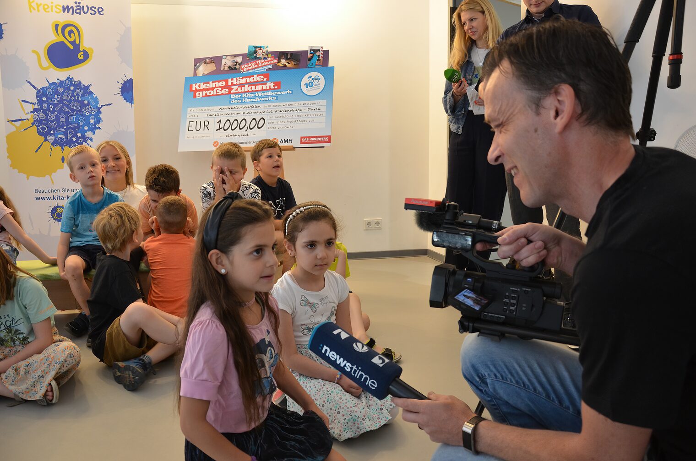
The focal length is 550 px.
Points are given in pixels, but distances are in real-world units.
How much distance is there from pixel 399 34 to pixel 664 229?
4361 mm

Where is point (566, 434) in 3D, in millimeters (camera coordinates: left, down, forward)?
(-354, 330, 885)

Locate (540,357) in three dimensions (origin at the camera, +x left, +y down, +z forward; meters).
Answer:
(-0.41, 0.27, 1.16)

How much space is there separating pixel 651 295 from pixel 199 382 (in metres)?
0.88

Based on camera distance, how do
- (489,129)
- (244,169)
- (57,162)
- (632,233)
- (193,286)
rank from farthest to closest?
(57,162) > (244,169) > (489,129) > (193,286) > (632,233)

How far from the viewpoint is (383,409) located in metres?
1.83

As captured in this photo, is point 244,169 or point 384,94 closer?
point 244,169

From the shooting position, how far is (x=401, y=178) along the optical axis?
16.2ft

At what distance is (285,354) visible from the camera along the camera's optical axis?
1919 millimetres

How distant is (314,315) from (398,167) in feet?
10.1

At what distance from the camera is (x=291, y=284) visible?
6.66ft

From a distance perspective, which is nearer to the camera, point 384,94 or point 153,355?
point 153,355

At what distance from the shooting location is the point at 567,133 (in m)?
0.91

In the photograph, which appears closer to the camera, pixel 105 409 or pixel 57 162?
pixel 105 409

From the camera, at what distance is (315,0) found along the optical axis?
4633mm

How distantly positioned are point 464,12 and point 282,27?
82.5 inches

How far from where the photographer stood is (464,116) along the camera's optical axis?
9.98ft

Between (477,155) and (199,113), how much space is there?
2457mm

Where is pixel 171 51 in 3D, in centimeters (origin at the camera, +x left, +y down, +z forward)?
(147, -148, 454)

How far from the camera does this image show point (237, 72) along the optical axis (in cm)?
445

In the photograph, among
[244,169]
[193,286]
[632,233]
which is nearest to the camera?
[632,233]

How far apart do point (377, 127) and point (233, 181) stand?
6.29 feet

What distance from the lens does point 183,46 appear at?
455cm
